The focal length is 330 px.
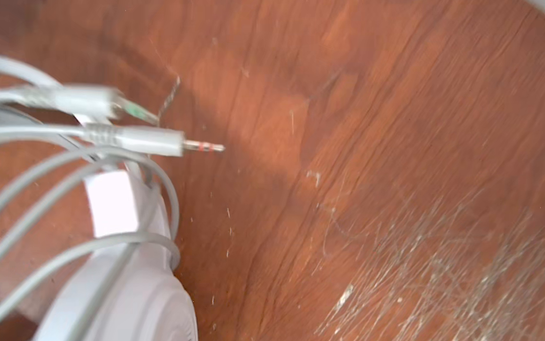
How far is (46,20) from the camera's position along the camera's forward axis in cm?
19.8

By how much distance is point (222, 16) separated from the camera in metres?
0.204

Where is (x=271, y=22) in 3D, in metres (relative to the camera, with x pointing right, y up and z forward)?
(-0.002, 0.084, 0.205)

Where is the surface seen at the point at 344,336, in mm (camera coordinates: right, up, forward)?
(40, -89, 183)

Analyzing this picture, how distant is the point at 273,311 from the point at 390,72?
0.149 m

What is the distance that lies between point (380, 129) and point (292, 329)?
12.1 centimetres

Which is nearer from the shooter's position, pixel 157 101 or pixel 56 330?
pixel 56 330

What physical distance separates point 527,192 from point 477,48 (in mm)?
85

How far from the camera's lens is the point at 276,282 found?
0.185 m

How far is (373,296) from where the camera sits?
186mm

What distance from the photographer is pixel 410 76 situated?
205 mm

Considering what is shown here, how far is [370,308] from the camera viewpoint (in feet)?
0.608

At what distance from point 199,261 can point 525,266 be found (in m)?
0.188

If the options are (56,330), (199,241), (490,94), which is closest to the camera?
(56,330)

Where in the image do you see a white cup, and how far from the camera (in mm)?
[130,338], 100 mm

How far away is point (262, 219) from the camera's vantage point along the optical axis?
0.189 meters

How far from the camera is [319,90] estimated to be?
7.90 inches

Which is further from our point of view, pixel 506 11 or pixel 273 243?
pixel 506 11

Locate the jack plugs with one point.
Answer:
[160, 140]
